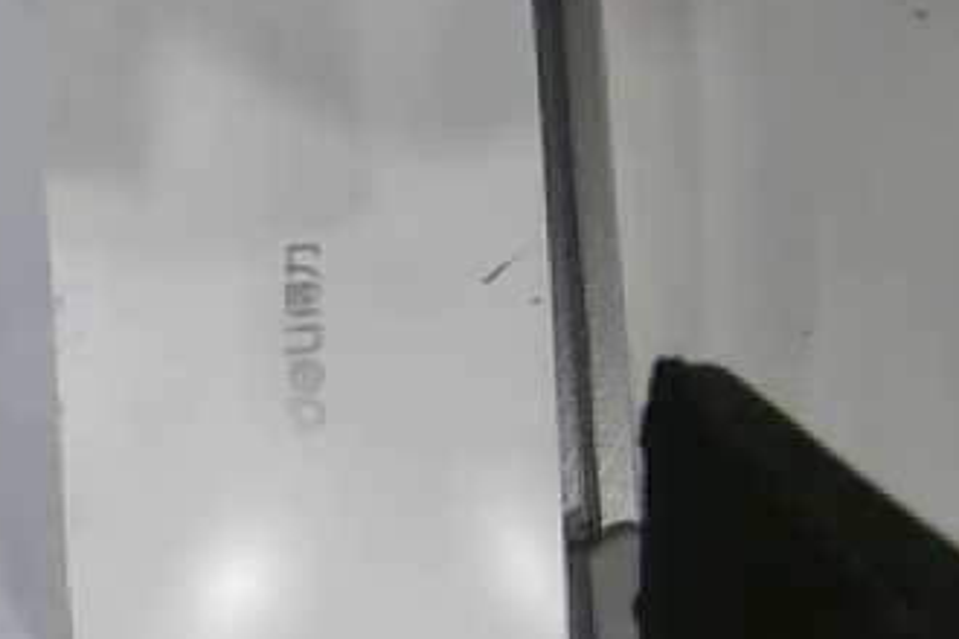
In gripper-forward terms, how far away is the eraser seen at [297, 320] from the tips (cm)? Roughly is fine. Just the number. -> 5
